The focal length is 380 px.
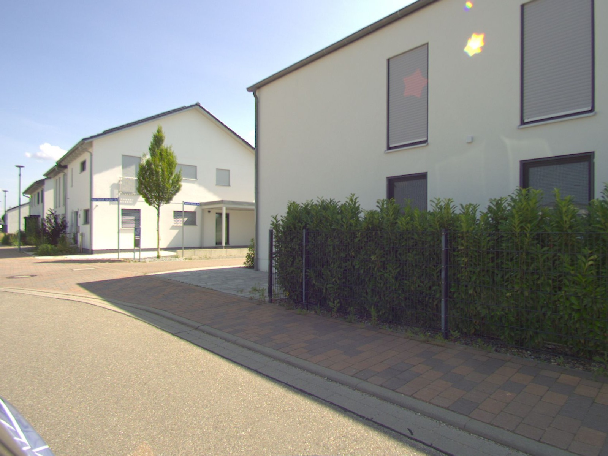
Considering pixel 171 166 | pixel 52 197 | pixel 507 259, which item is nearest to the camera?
pixel 507 259

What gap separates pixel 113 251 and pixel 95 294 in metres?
14.1

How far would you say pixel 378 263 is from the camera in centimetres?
547

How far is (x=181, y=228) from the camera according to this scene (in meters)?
24.2

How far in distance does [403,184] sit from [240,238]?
19713 mm

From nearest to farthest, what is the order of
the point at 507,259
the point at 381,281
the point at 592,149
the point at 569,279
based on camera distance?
the point at 569,279
the point at 507,259
the point at 381,281
the point at 592,149

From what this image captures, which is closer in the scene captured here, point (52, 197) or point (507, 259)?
point (507, 259)

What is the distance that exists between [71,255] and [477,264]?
22183 mm

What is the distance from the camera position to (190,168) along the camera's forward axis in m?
24.7

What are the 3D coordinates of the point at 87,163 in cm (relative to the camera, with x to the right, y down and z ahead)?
(-1241, -361, 2202)

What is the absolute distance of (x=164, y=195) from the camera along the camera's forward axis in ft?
61.1

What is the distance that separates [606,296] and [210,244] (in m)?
23.7

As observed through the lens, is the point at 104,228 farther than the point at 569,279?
Yes

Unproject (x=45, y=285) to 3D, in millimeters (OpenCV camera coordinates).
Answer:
(-6999, 1515, 10392)

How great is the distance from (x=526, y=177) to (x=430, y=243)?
287cm

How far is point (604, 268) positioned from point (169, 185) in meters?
18.4

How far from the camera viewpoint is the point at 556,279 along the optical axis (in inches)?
154

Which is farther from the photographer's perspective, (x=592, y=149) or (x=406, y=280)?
(x=592, y=149)

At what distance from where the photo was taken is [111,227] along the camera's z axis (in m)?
21.5

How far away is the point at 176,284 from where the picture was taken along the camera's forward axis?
9.89 meters

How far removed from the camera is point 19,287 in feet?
33.2

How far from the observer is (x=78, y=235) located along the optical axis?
23941mm

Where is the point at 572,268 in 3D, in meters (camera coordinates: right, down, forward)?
(2.78, 0.40, 3.87)
